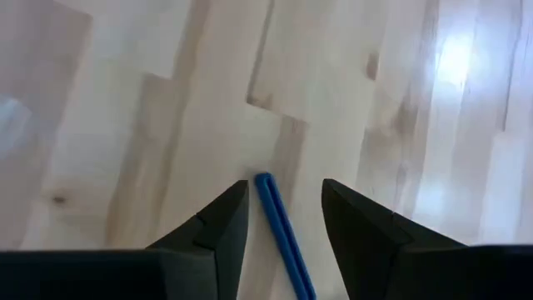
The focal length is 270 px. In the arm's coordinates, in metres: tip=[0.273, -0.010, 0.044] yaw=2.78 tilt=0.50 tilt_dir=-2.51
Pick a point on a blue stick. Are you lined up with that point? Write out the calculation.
Blue stick: at (282, 229)
Going straight down, the gripper lands at: (257, 184)
Error right in the picture ≈ 0.015 m
Error up in the picture ≈ -0.028 m
Picture right, in the arm's axes = (cos(yaw), sin(yaw)) = (cos(2.78), sin(2.78)) = (-0.935, 0.354)
Picture up, in the arm's axes = (-sin(yaw), cos(yaw)) = (-0.354, -0.935)
Move = error right × picture right + error up × picture up = 0.015 × (-0.935, 0.354) + (-0.028) × (-0.354, -0.935) = (-0.004, 0.031) m
Goal = tip + move = (0.273, -0.010) + (-0.004, 0.031) = (0.269, 0.021) m
Distance to move = √((-0.004)² + 0.031²) = 0.031 m
Lined up (within 0.02 m)? 0.031 ≥ 0.02, so no
